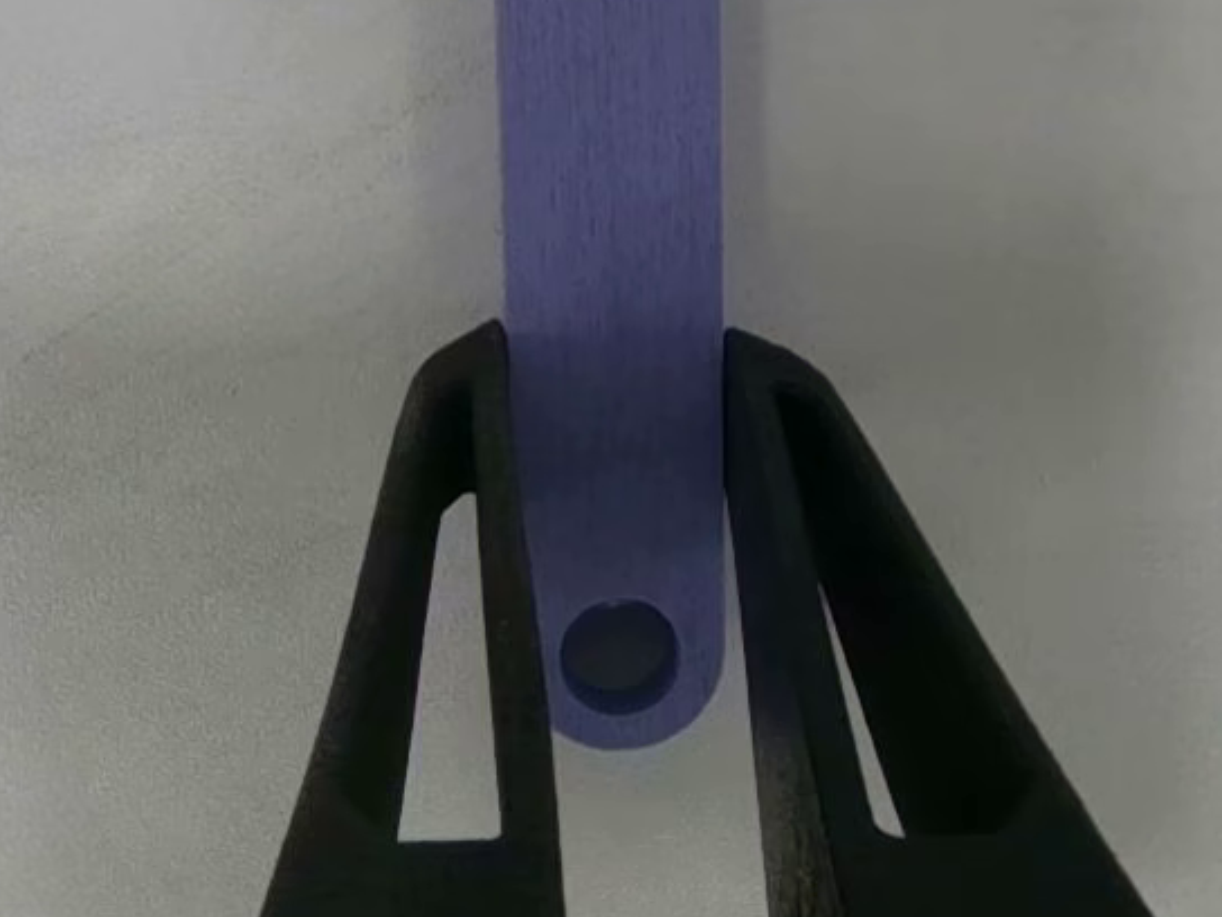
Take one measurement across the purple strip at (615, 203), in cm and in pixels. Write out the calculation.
Actual span ≈ 1.7 cm
Endpoints: (504, 206), (722, 202)
Span in pixels = √((722 − 504)² + (206 − 202)²) = 218 px
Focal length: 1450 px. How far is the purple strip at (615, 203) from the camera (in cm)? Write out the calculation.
Distance from the camera = focal length × actual span / span in pixels = 1450 × 1.7 / 218 = 11.3 cm
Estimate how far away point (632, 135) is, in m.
0.110
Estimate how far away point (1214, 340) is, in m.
0.125
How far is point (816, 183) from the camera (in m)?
0.124
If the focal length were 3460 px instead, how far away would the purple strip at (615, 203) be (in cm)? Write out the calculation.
Distance from the camera = focal length × actual span / span in pixels = 3460 × 1.7 / 218 = 27.0 cm
